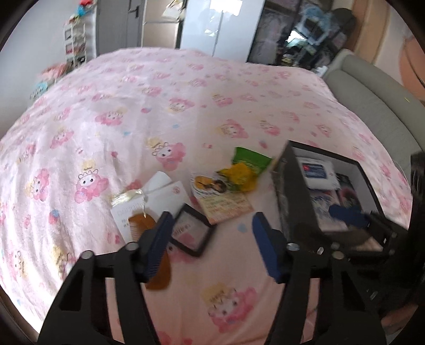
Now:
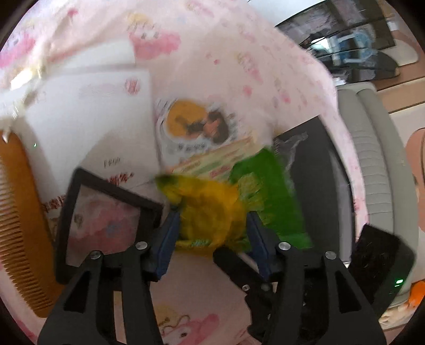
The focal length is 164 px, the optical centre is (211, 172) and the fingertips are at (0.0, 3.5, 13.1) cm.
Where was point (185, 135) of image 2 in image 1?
[204, 188]
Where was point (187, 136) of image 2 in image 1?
[205, 189]
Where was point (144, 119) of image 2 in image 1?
[186, 198]
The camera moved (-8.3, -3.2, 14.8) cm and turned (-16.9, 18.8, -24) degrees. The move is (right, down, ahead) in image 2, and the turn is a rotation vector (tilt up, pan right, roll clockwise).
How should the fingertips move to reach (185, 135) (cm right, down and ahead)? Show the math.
In image 1: (204, 188)
Lens distortion: small
Corrected for the turn = (204, 188) rotated by (16.9, -18.8, 24) degrees = (152, 123)
Disparity in x = 152 − 185 = -33 px
Pixels from centre = 152 − 211 = -59 px
Depth = (focal length × move right − pixels from centre × move ahead) / disparity = (164 × (-8.3) − (-59) × 14.8) / (-33) = (-1361.2 − (-873.2)) / (-33) = -488 / (-33) = 14.8 cm
Right of the camera ≈ -2.4 cm
Down from the camera ≈ -3.5 cm
From the fingertips = (right, down, depth) − fingertips = (-2.4, -3.5, 14.8) − (0.0, 3.5, 13.1) = (-2.4, -7.0, 1.7) cm
If I closed now, would that point be between the fingertips? no
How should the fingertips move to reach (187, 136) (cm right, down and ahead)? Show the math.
In image 1: (205, 189)
Lens distortion: small
Corrected for the turn = (205, 189) rotated by (16.9, -18.8, 24) degrees = (153, 124)
Disparity in x = 153 − 187 = -34 px
Pixels from centre = 153 − 211 = -58 px
Depth = (focal length × move right − pixels from centre × move ahead) / disparity = (164 × (-8.3) − (-58) × 14.8) / (-34) = (-1361.2 − (-858.4)) / (-34) = -502.8 / (-34) = 14.8 cm
Right of the camera ≈ -2.2 cm
Down from the camera ≈ -3.4 cm
From the fingertips = (right, down, depth) − fingertips = (-2.2, -3.4, 14.8) − (0.0, 3.5, 13.1) = (-2.2, -6.9, 1.7) cm
If I closed now, would that point be between the fingertips? no
